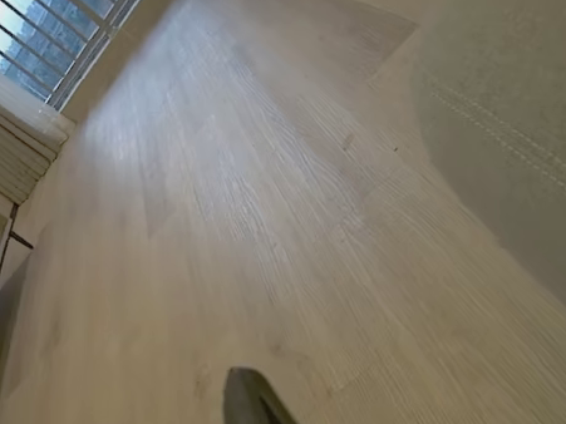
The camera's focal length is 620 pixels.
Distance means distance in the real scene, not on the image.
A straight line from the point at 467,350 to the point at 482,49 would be 43 cm long.
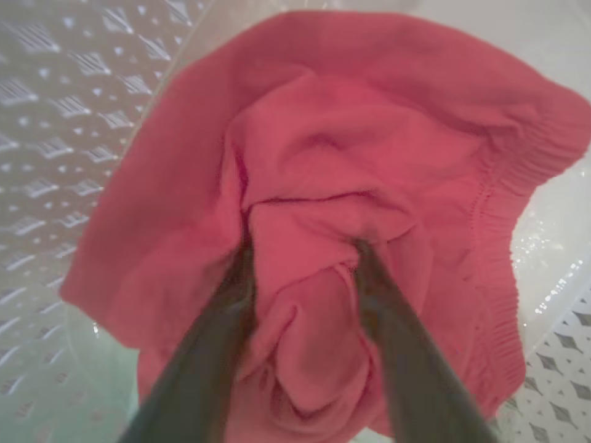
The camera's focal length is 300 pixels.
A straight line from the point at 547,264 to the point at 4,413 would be 21 cm long.
